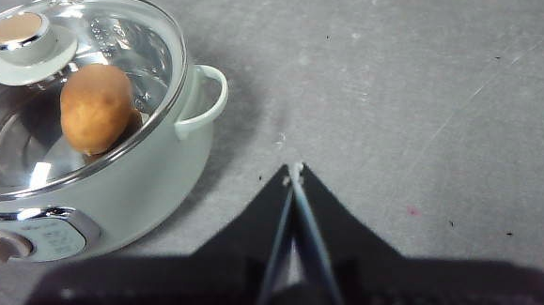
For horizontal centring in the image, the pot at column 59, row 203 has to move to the right.
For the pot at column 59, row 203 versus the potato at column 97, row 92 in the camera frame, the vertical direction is down.
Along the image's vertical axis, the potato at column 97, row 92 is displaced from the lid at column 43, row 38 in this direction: down.
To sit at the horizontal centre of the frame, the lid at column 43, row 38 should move right.
